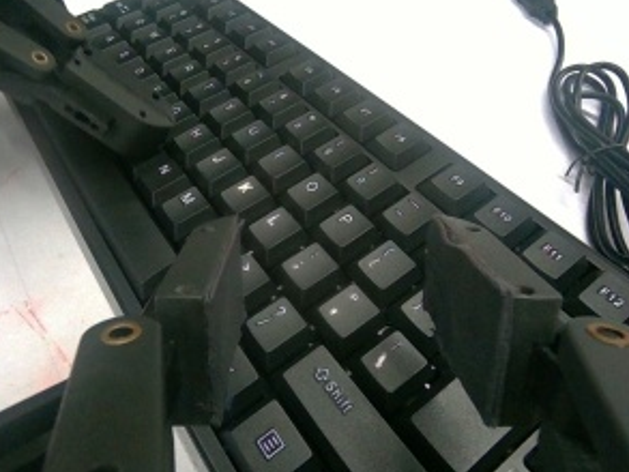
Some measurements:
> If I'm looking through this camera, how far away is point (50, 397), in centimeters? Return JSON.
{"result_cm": 6.2}
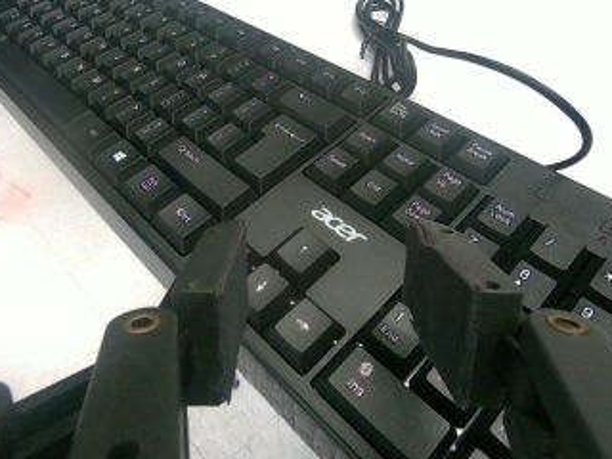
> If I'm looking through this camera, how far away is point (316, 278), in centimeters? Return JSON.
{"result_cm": 13.9}
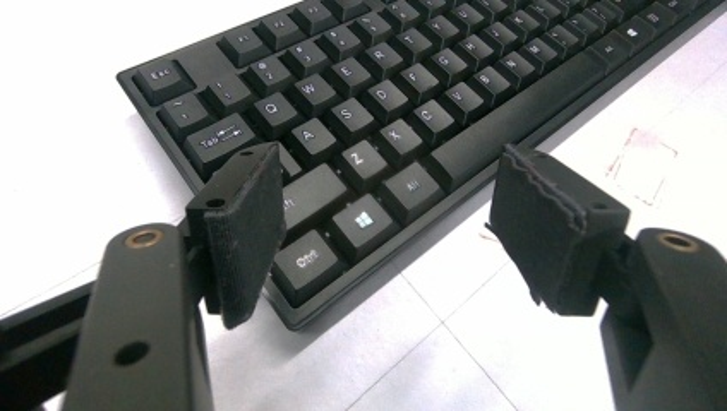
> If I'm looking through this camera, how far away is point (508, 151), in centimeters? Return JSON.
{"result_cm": 8.7}
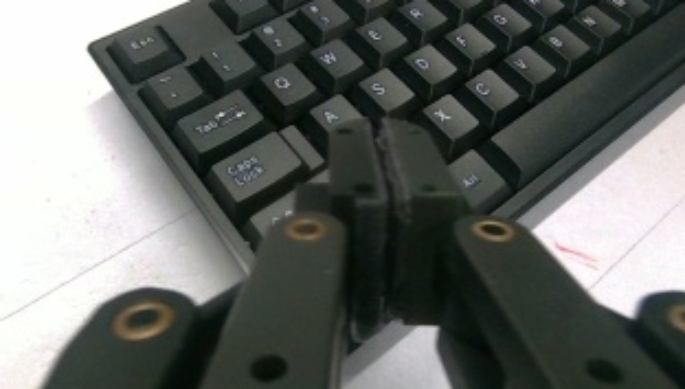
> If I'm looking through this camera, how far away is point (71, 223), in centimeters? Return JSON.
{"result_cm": 14.1}
